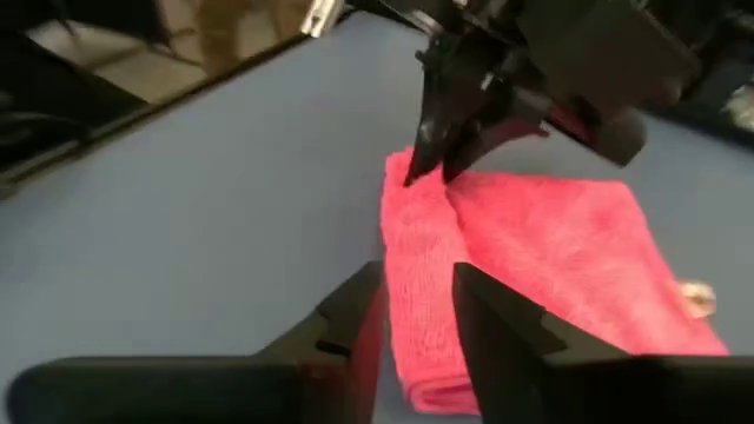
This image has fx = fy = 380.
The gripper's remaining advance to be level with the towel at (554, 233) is 12.3cm.
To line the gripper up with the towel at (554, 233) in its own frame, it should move 10.0cm right and 4.0cm down.
